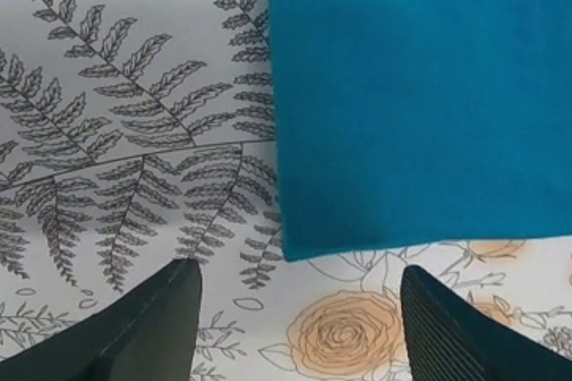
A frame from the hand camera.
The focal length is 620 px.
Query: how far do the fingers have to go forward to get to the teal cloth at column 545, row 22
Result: 40 mm.
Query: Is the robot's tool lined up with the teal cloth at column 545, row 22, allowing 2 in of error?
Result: No.
